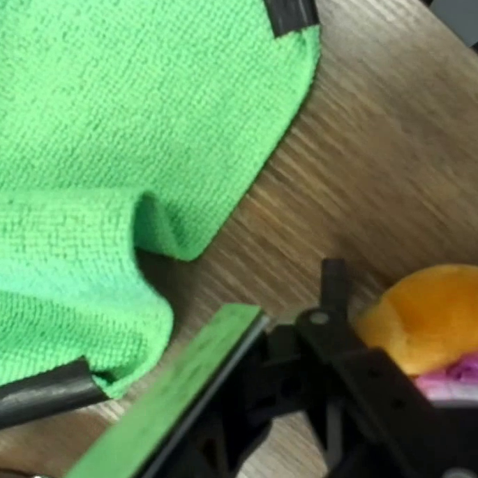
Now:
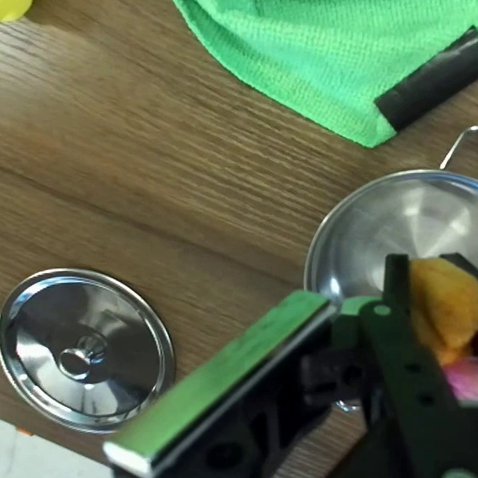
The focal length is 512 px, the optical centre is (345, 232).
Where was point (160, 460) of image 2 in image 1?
on the gripper
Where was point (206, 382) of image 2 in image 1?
on the gripper
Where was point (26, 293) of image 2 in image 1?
out of view
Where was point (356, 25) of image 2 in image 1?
out of view
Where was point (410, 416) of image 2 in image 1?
on the gripper
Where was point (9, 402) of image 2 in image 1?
out of view
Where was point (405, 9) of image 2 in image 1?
[11, 311]
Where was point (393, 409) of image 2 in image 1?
on the gripper
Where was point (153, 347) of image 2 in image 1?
out of view
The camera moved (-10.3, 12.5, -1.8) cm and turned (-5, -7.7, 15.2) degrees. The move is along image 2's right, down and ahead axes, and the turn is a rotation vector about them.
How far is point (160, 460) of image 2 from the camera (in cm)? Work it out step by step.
In image 1: it moves with the camera, so can't triangulate
Depth: about 8.0 cm
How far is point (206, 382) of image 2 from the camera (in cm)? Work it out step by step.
In image 1: it moves with the camera, so can't triangulate
Depth: about 9.9 cm
